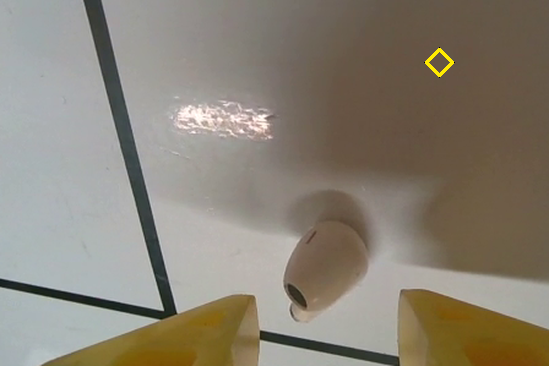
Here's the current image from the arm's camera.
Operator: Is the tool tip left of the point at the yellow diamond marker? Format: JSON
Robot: {"value": true}
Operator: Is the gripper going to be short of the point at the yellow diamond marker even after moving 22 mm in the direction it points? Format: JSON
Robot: {"value": false}
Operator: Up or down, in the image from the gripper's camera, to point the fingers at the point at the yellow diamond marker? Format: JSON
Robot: {"value": "up"}
